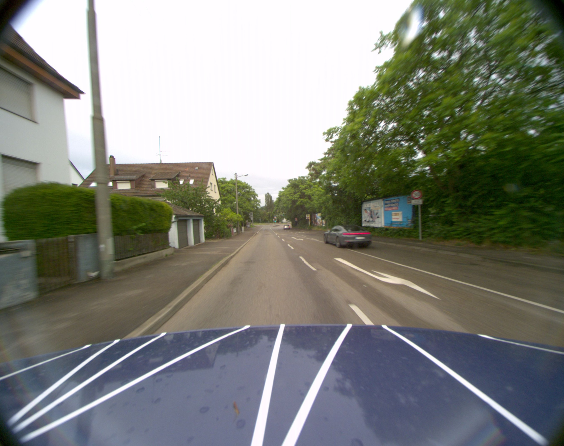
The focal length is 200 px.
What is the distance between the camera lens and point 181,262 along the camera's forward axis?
8.19 m

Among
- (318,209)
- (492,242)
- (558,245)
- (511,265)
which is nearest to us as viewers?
(511,265)

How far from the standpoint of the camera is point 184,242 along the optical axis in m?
14.5

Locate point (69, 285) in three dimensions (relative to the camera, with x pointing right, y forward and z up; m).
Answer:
(-5.17, 4.79, -1.46)

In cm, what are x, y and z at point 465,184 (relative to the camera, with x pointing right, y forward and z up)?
(788, 854, 174)

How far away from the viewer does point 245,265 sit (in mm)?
8371

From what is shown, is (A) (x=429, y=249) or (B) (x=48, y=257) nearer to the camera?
(B) (x=48, y=257)

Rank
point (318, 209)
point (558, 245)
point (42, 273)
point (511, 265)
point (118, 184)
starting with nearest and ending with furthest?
point (42, 273) → point (511, 265) → point (558, 245) → point (118, 184) → point (318, 209)

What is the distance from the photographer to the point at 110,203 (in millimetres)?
5997

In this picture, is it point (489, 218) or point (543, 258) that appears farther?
point (489, 218)

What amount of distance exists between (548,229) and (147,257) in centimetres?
1513

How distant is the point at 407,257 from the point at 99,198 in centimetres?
1152

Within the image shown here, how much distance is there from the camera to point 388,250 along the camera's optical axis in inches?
442

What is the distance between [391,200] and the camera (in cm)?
1605

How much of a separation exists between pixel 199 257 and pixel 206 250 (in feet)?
11.9

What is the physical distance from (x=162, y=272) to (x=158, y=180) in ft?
87.4

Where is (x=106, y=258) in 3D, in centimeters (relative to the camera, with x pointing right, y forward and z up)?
(-473, 530, -88)

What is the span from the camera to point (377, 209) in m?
18.2

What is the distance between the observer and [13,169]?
6638 mm

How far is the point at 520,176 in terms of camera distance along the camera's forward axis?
709 cm

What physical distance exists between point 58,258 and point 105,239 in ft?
3.10

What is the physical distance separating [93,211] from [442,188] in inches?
577

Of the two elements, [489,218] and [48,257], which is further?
[489,218]
